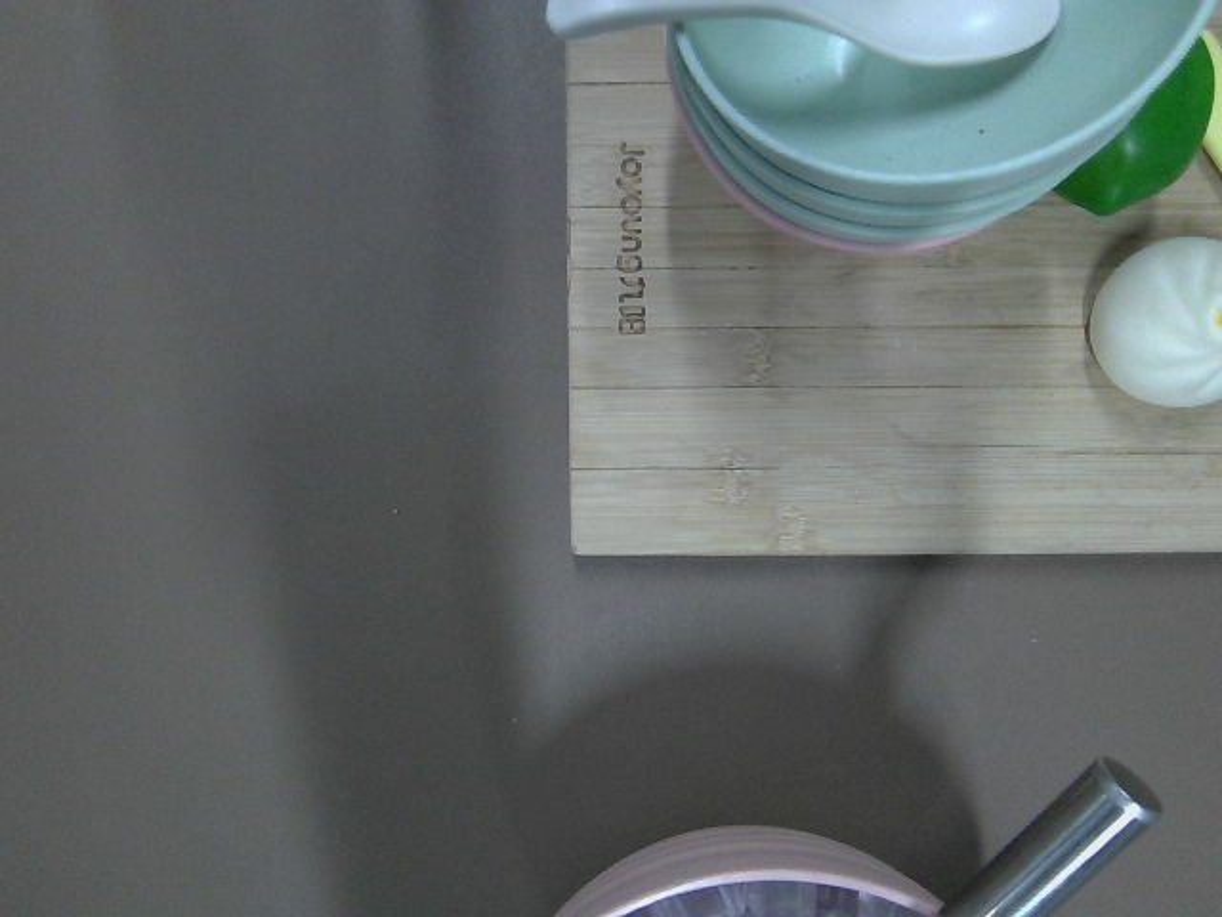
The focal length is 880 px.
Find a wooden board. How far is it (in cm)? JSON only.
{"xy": [808, 400], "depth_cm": 33.4}
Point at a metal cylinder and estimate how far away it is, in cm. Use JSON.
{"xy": [1104, 807], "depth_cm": 22.4}
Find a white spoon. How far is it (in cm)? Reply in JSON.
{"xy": [936, 33], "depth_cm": 25.8}
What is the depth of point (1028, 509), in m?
0.337
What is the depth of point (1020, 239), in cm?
32.9
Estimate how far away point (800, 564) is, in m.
0.348
